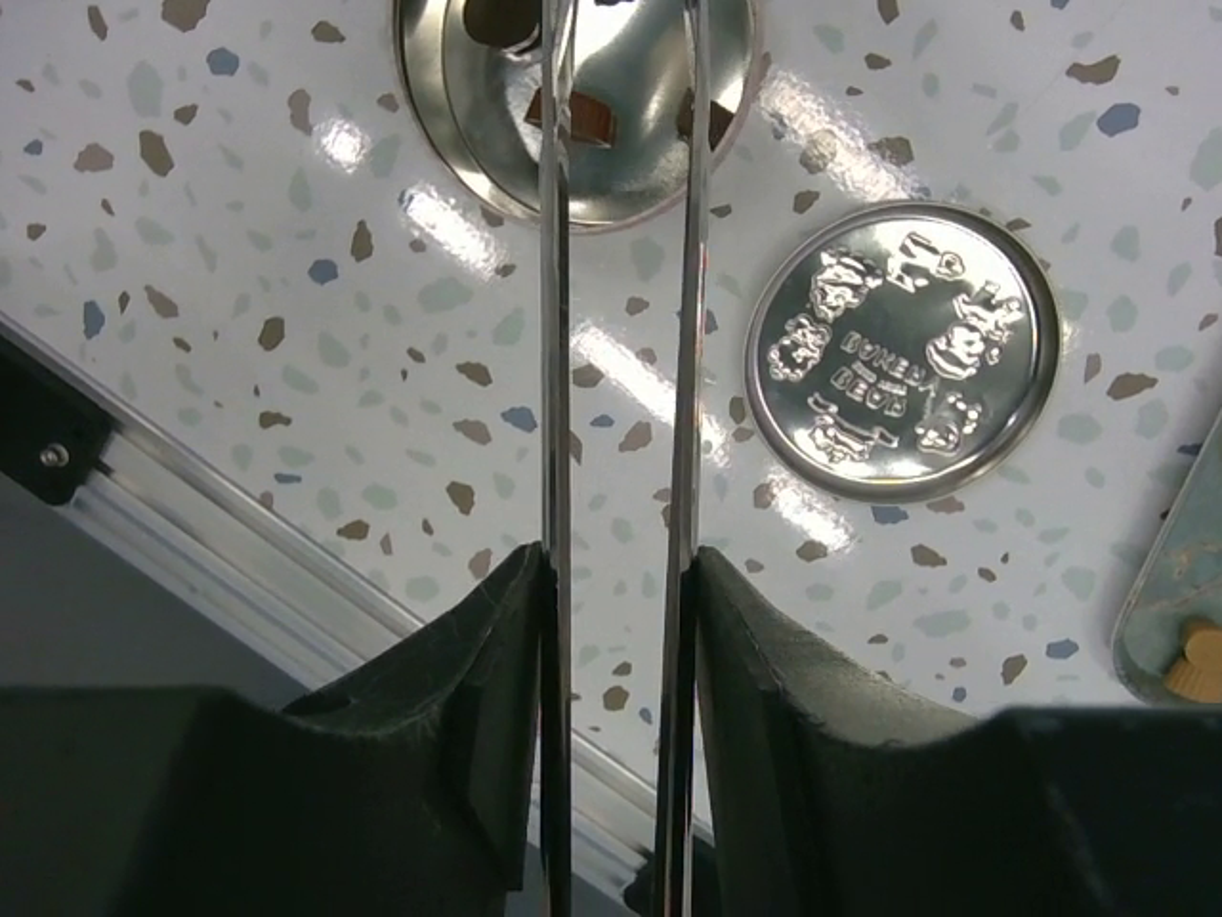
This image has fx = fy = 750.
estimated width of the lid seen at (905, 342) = 0.14m
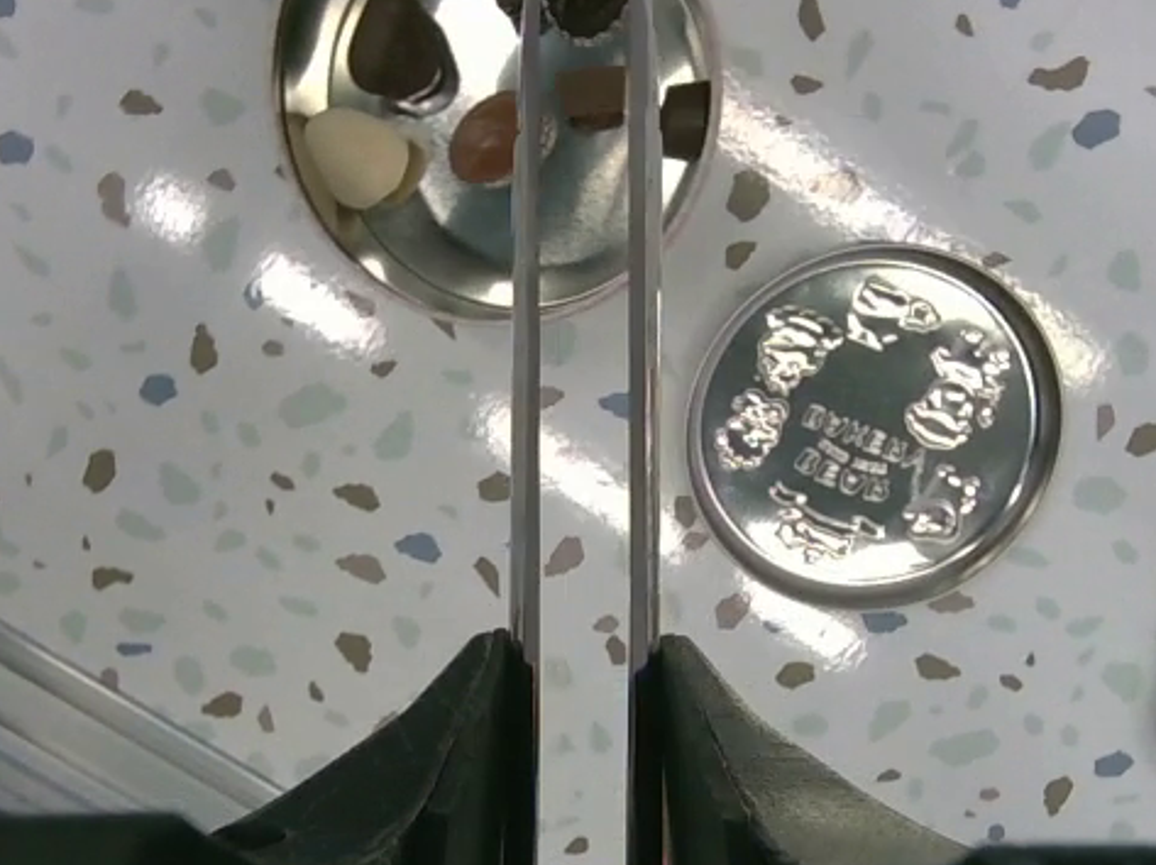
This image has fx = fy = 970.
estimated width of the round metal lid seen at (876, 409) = 0.14m
